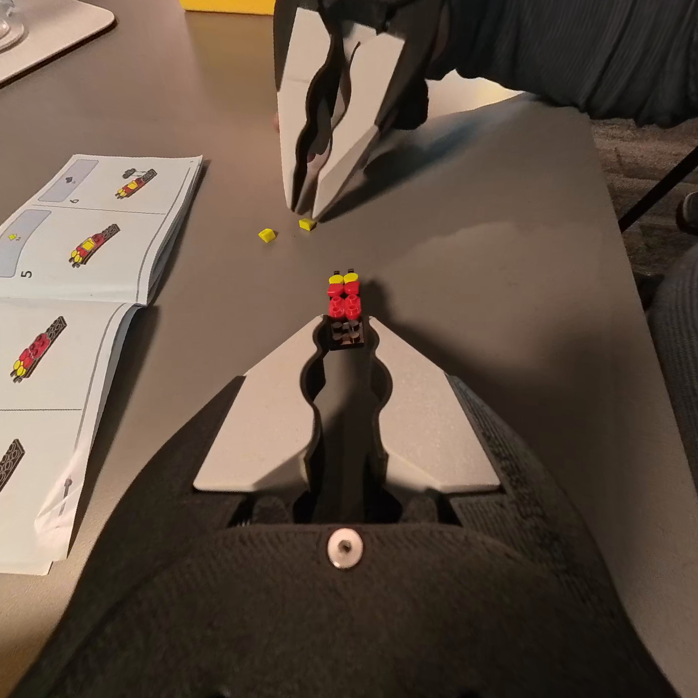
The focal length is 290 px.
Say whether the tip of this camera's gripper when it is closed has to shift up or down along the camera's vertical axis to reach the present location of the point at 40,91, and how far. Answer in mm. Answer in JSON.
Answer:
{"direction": "up", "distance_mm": 223}

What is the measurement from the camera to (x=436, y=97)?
271 millimetres

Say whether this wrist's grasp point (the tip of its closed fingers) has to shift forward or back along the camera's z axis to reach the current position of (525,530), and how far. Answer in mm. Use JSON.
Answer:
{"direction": "back", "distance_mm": 96}

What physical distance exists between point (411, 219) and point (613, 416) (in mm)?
170

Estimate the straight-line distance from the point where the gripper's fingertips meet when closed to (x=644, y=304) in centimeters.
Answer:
32.1

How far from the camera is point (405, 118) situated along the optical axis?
0.660 ft

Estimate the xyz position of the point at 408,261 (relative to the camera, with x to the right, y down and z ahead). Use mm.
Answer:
(39, -58, 195)

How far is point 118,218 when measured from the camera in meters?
0.197

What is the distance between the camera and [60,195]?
20.7 cm

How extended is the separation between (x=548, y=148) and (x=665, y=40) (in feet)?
0.311

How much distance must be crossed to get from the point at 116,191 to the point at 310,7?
0.568 feet

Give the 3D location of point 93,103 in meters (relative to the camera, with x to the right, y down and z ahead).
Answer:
(-0.230, -0.220, 0.263)

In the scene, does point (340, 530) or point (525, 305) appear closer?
point (340, 530)

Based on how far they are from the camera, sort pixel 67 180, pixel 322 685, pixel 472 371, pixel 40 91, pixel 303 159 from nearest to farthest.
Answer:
pixel 322 685 < pixel 472 371 < pixel 303 159 < pixel 67 180 < pixel 40 91

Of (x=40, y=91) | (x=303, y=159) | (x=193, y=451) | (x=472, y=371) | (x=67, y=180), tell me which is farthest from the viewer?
(x=40, y=91)

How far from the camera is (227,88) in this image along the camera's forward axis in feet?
0.901

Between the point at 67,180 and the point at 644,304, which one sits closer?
the point at 67,180

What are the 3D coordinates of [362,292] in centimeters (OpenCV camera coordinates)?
(0.8, -3.6, 18.5)

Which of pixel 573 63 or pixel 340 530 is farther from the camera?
pixel 573 63

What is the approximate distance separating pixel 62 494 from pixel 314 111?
0.808 ft

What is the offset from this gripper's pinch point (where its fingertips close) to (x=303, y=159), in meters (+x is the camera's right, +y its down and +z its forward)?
(-0.030, -0.107, 0.037)

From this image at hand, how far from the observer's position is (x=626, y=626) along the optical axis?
45mm

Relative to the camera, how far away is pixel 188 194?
21.2 centimetres

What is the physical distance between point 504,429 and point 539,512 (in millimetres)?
22

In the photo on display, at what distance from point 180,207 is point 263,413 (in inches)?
7.63

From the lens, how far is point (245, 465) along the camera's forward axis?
68mm

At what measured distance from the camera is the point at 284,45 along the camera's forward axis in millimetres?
171
